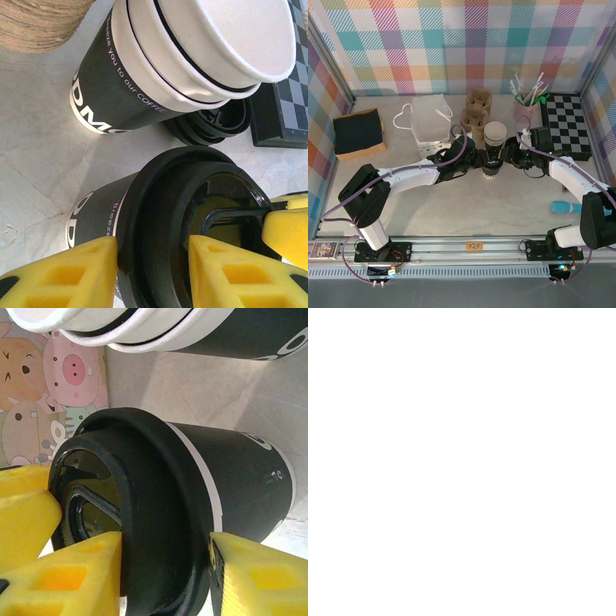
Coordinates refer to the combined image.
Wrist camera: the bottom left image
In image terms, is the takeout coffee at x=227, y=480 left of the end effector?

No.

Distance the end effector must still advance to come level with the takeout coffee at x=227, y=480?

2.7 cm.

